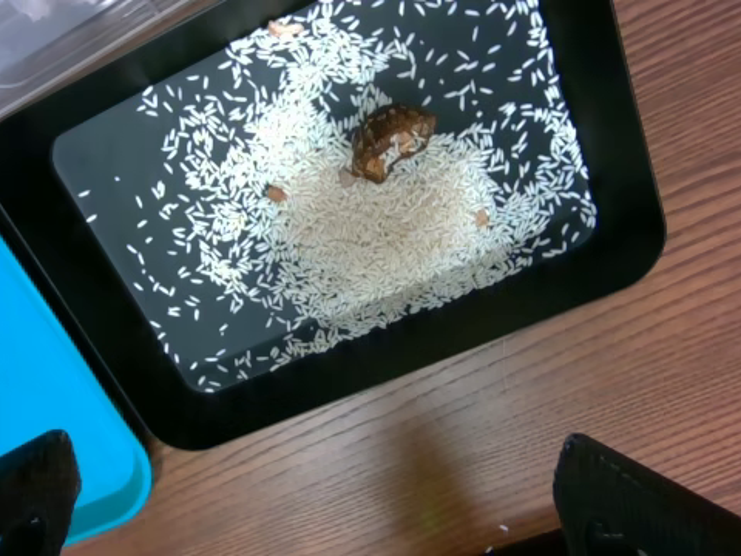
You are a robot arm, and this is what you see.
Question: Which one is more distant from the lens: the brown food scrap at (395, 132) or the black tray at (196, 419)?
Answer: The black tray

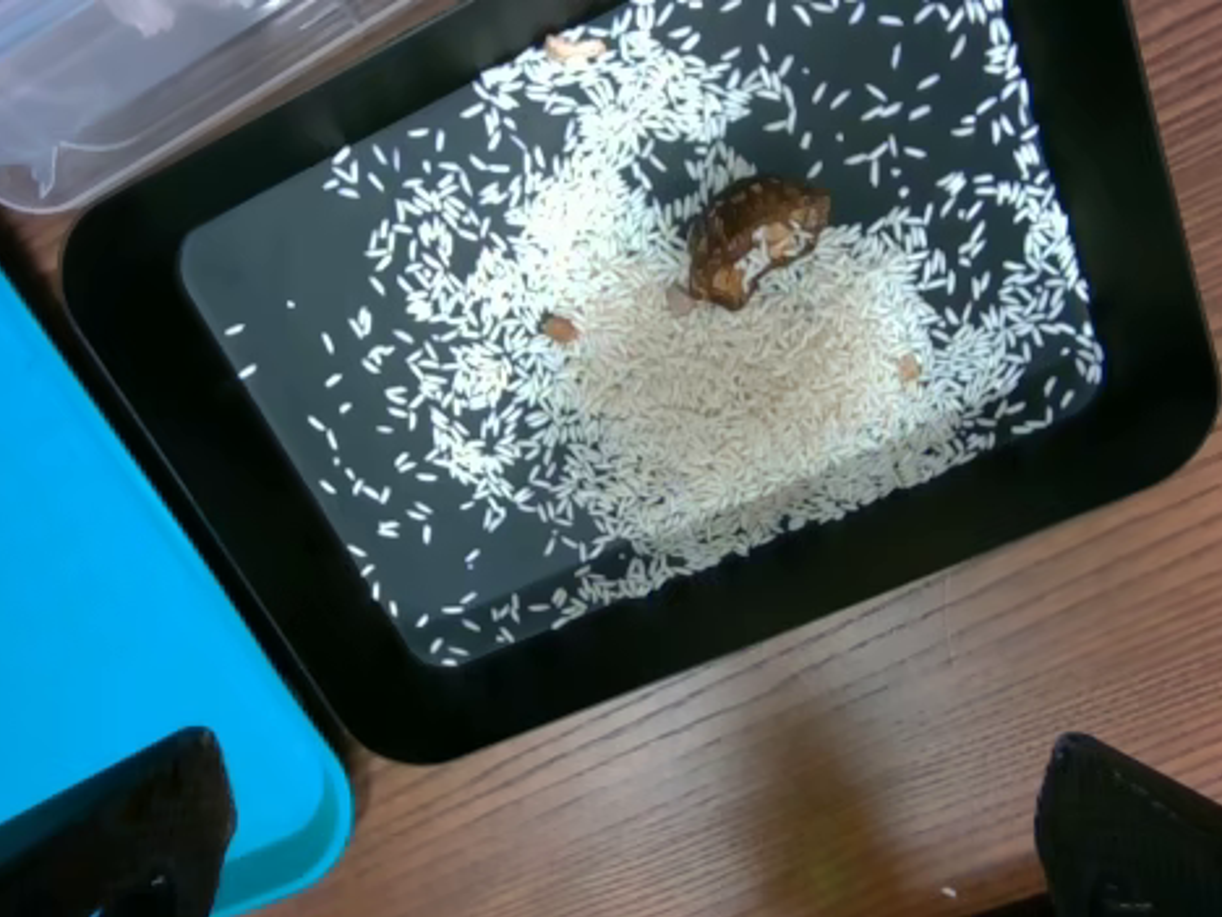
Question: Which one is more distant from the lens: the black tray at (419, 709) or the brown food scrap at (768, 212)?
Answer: The black tray

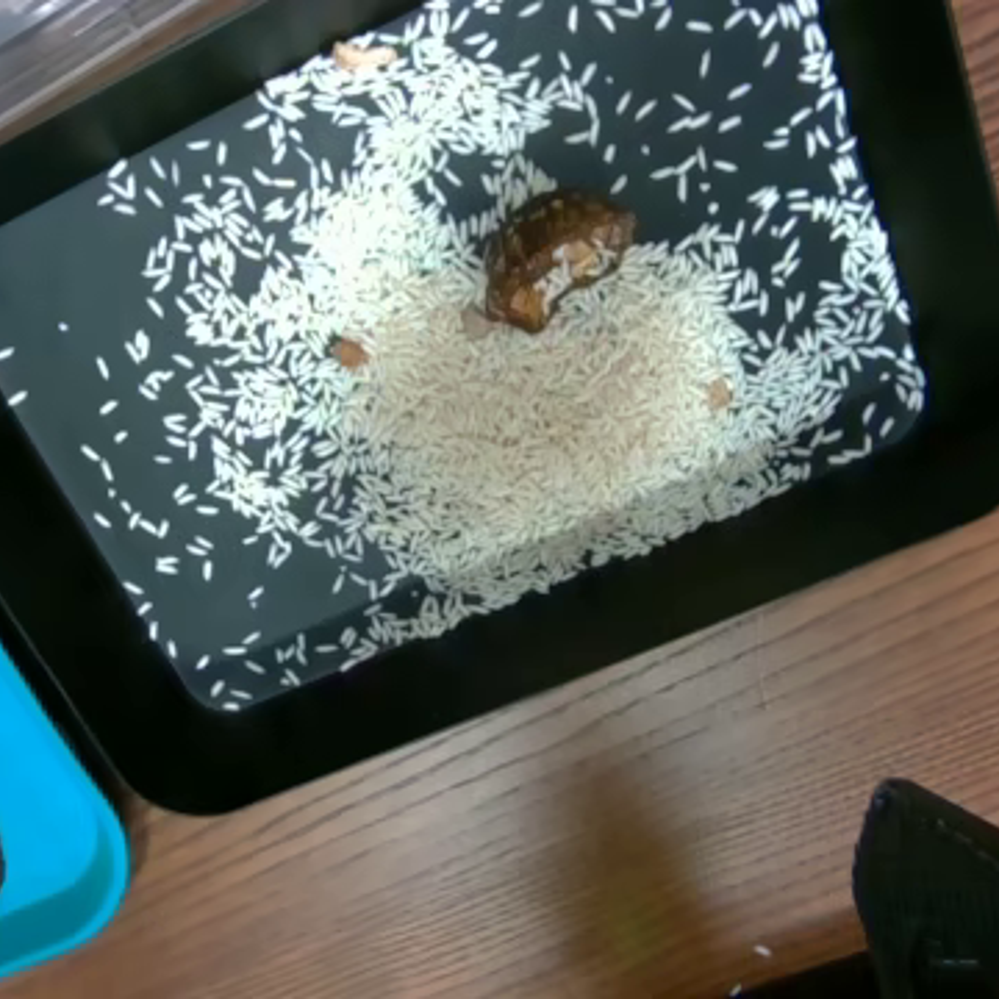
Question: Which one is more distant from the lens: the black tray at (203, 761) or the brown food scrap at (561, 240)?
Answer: The black tray

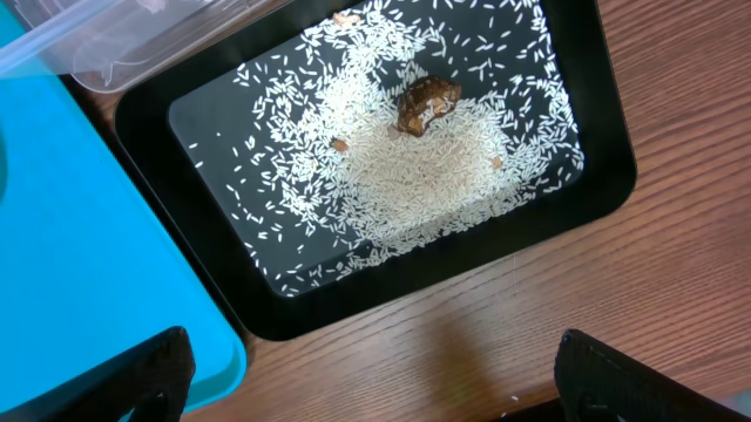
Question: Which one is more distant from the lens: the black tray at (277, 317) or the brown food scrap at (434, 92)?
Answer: The black tray

